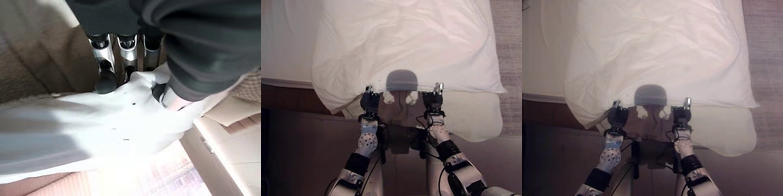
> Say the depth of the spot at pixel x=10, y=170. [mm] Answer in a sentence.
The camera's distance to the spot at pixel x=10, y=170 comes out to 165mm.
> Say the depth of the spot at pixel x=2, y=121. [mm] Answer in a sentence.
The camera's distance to the spot at pixel x=2, y=121 comes out to 138mm.
> Say the depth of the spot at pixel x=101, y=139. [mm] Answer in a sentence.
The camera's distance to the spot at pixel x=101, y=139 comes out to 169mm.
> Say the depth of the spot at pixel x=141, y=18. [mm] Answer in a sentence.
The camera's distance to the spot at pixel x=141, y=18 comes out to 64mm.
> Say the depth of the spot at pixel x=169, y=34. [mm] Answer in a sentence.
The camera's distance to the spot at pixel x=169, y=34 comes out to 61mm.
> Say the depth of the spot at pixel x=123, y=127. [mm] Answer in a sentence.
The camera's distance to the spot at pixel x=123, y=127 comes out to 162mm.
> Depth reading at the spot at pixel x=163, y=80? [mm] Answer in a sentence.
The spot at pixel x=163, y=80 sits 132mm from the camera.
> Distance, the spot at pixel x=2, y=121 to the spot at pixel x=169, y=34? [mm] Answer in a sentence.
Taking depth into account, the spot at pixel x=2, y=121 and the spot at pixel x=169, y=34 are 186mm apart.
